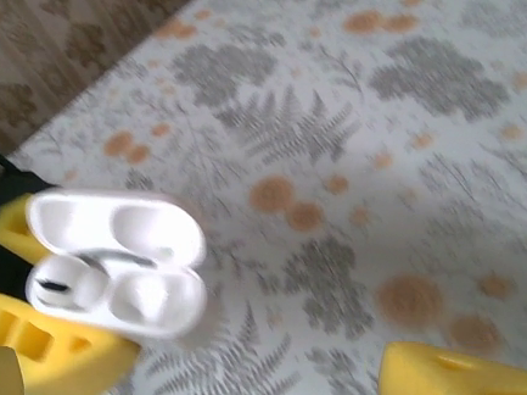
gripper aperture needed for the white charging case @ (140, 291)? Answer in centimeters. 5
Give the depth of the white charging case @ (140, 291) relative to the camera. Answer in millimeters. 142
